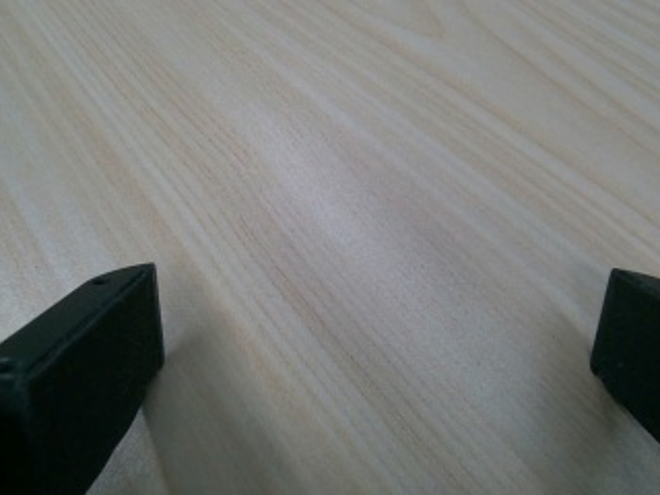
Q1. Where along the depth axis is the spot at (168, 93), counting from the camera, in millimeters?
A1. Maybe 134 millimeters.

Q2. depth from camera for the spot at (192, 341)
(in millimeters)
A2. Maybe 99 millimeters.

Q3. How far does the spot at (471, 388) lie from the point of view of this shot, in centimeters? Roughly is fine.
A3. Its depth is about 9 centimeters.

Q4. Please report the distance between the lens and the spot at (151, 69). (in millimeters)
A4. Roughly 139 millimeters from the viewpoint.

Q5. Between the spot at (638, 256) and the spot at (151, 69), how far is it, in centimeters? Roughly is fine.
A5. Close to 15 centimeters.

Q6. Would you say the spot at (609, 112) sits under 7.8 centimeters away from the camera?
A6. no

